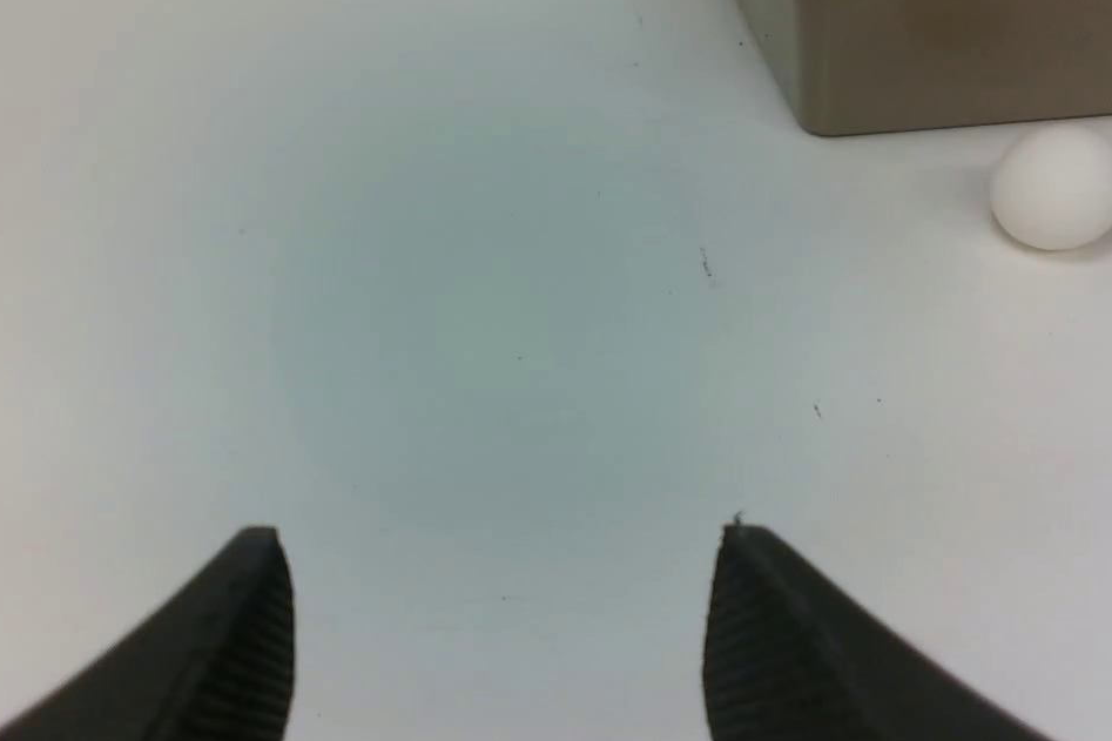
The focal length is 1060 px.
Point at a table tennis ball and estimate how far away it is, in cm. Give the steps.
Location: (1059, 188)
Endpoints: (1058, 125), (1058, 251)
Span in the image = 251 - 125 = 126 px
Actual span ≈ 4.1 cm
Distance = focal length · actual span / span in the image = 1060 · 4.1 / 126 = 34.5 cm
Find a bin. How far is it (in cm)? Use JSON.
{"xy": [990, 54], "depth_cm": 38.2}
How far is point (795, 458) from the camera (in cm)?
29.6
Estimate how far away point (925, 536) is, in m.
0.277
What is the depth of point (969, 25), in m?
0.368
